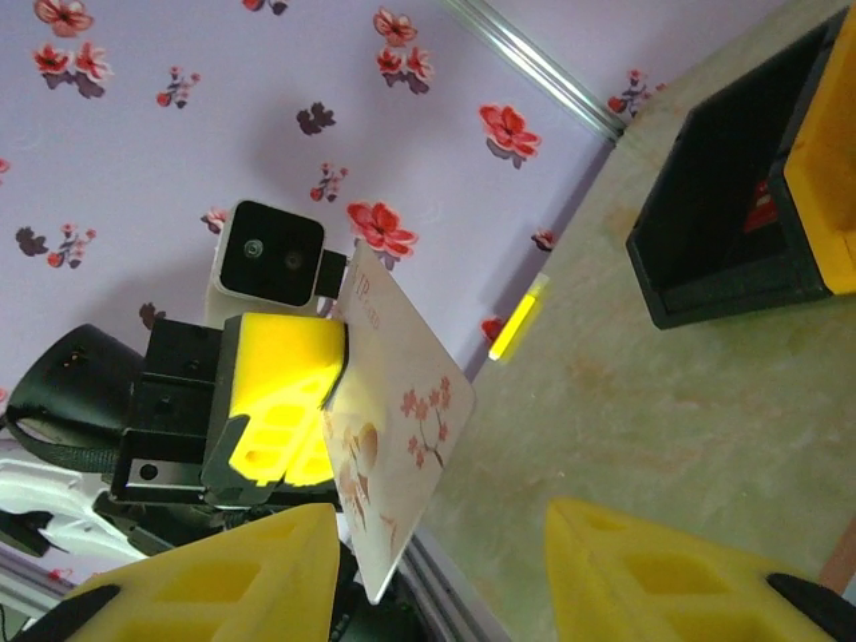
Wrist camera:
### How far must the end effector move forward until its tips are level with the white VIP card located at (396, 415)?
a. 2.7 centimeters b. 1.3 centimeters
a.

